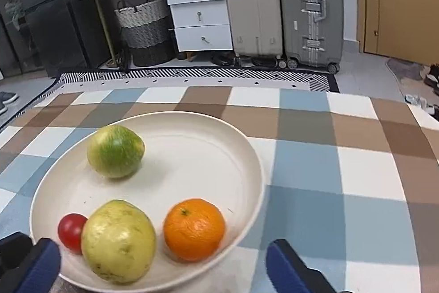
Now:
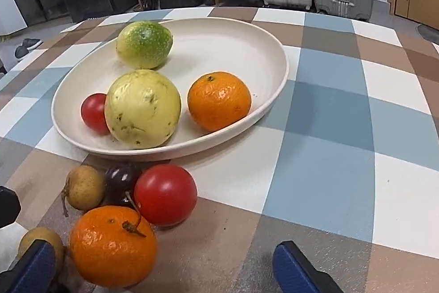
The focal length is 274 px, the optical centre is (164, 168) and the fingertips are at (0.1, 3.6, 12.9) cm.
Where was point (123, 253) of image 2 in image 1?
out of view
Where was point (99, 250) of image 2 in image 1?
out of view
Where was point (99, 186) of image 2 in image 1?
out of view
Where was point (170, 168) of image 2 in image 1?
out of view
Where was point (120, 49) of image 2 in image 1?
[92, 159]
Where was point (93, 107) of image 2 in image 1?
[70, 229]
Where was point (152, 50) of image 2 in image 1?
[124, 161]
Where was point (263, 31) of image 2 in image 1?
[238, 132]
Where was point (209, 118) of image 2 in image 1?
[185, 253]
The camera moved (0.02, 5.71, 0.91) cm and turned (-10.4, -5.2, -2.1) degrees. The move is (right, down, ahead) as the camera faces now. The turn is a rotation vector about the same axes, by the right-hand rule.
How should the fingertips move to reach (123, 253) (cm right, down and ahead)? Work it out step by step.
Match in image 1: out of view, so can't triangulate
Depth by eye ~ 12.3 cm
Right of the camera ~ -1.9 cm
Down from the camera ~ 4.0 cm
From the fingertips = (right, down, depth) - fingertips = (-1.9, 4.0, 12.3) - (0.1, 3.6, 12.9) = (-2.0, 0.4, -0.6) cm
Between the fingers? maybe
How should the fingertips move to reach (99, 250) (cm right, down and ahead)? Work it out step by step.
Match in image 1: out of view, so can't triangulate
Depth by eye ~ 12.3 cm
Right of the camera ~ -3.0 cm
Down from the camera ~ 3.9 cm
From the fingertips = (right, down, depth) - fingertips = (-3.0, 3.9, 12.3) - (0.1, 3.6, 12.9) = (-3.1, 0.3, -0.6) cm
Between the fingers? maybe
